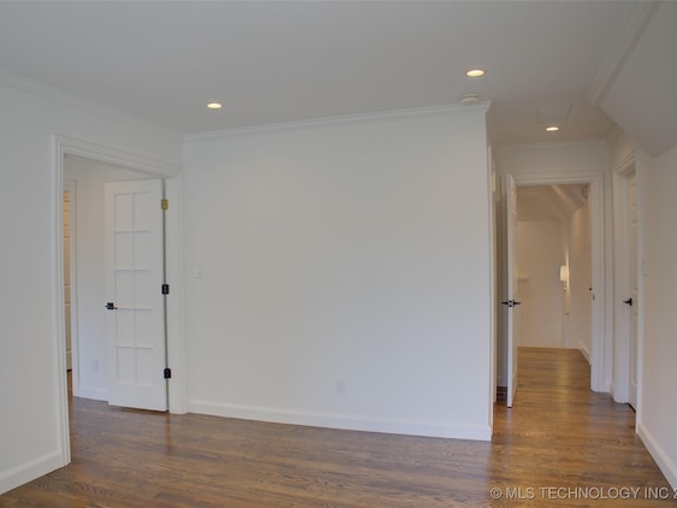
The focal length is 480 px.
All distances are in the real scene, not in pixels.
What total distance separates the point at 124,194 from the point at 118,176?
276 mm

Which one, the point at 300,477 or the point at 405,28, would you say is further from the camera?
the point at 300,477

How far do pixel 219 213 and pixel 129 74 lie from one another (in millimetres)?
1528

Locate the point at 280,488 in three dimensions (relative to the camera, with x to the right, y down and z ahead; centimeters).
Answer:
(-34, 137, 277)

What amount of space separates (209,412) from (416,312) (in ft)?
6.58

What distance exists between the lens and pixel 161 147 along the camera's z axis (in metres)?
3.94

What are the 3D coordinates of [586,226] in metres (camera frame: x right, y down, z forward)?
(3.14, -0.34, 6.14)

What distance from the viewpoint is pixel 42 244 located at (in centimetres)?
291

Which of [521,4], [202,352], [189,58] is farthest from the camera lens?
[202,352]

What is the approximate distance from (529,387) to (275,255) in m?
2.96

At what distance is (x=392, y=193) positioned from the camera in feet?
12.0

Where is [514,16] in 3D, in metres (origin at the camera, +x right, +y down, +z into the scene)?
(0.79, -1.08, 2.18)

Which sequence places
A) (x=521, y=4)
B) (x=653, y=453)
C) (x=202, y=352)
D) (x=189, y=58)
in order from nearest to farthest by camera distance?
1. (x=521, y=4)
2. (x=189, y=58)
3. (x=653, y=453)
4. (x=202, y=352)

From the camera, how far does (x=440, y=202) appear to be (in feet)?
11.7

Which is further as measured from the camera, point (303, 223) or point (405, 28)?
point (303, 223)

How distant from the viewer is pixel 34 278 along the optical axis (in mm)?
2858

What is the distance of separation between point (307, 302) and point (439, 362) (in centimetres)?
113

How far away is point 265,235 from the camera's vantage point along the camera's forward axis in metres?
3.97

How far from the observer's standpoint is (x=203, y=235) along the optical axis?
4.14 m

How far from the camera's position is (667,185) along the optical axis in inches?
115

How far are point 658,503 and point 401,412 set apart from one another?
1621 mm

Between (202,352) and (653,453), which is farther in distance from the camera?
(202,352)

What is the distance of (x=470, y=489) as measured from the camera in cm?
275
